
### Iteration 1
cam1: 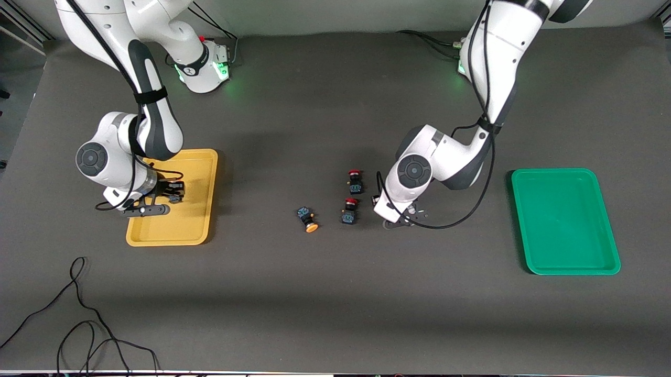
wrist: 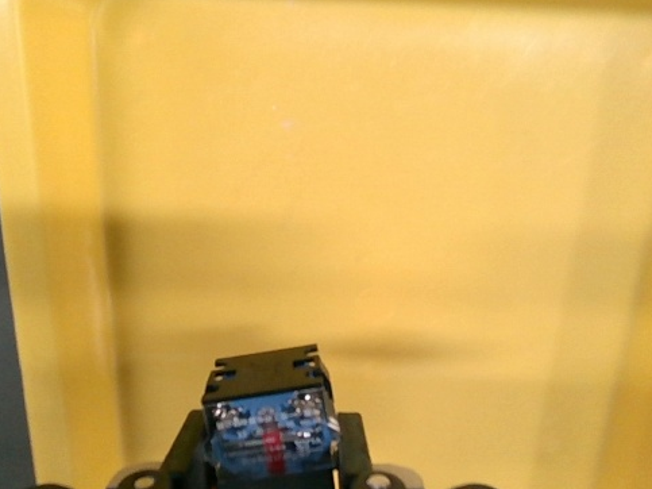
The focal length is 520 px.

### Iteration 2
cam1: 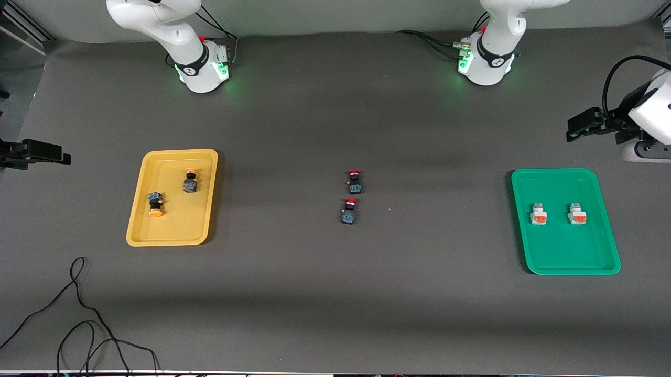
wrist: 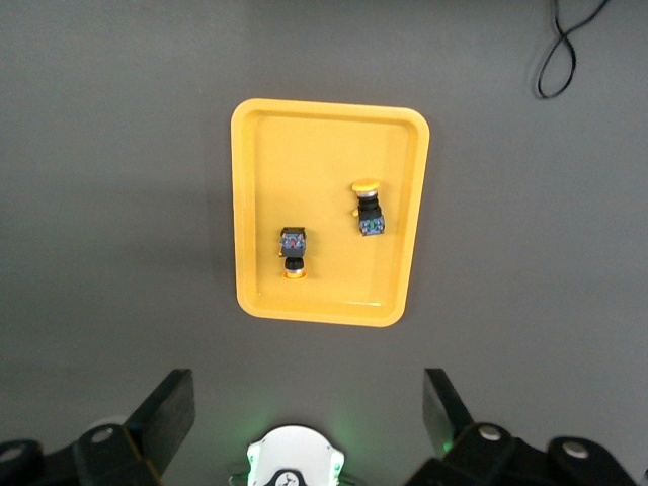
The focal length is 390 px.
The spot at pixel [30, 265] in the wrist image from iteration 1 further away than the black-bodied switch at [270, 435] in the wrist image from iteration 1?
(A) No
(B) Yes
B
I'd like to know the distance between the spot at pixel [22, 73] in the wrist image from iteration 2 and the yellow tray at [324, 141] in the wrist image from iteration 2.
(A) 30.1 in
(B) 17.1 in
B
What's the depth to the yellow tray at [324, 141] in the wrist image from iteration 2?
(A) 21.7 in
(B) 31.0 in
A
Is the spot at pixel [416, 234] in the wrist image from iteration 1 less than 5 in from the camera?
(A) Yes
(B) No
B
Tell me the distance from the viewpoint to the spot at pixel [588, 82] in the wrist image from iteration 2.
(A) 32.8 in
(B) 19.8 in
B
